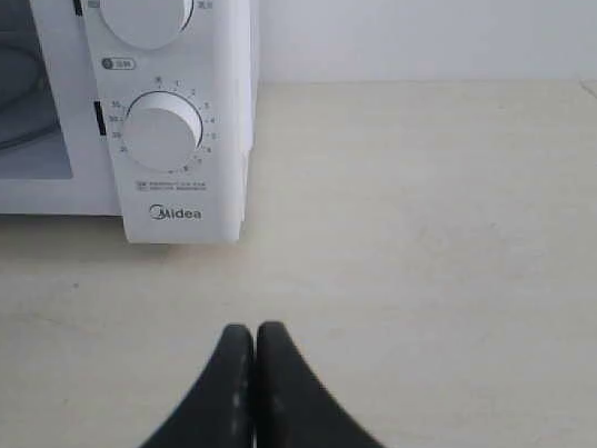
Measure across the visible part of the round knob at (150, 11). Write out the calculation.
Actual span ≈ 4.5 cm
Opposite edges: (101, 11), (191, 11)
Apparent span = 191 − 101 = 90 px
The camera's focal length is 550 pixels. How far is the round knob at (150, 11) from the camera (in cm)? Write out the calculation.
Depth = focal length × actual span / apparent span = 550 × 4.5 / 90 = 27.5 cm
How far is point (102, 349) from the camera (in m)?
0.34
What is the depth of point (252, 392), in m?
0.10
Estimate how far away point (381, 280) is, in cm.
38.4
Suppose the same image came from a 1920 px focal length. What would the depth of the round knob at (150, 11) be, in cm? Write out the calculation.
Depth = focal length × actual span / apparent span = 1920 × 4.5 / 90 = 96.0 cm
